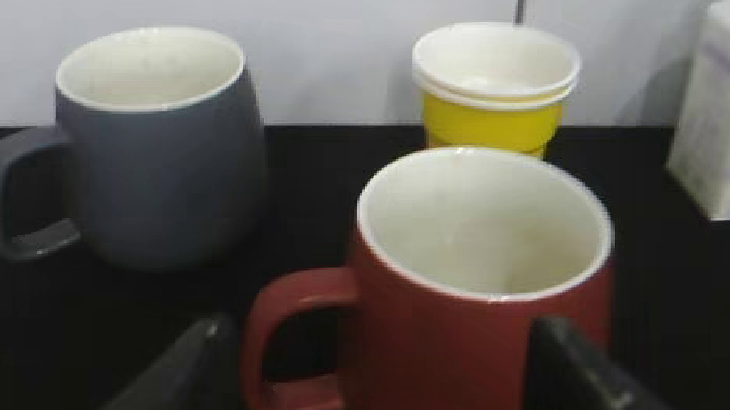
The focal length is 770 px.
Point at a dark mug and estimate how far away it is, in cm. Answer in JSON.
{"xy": [159, 134], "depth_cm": 29.9}
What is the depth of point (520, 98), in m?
0.309
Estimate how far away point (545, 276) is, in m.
0.248
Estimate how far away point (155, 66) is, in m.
0.357
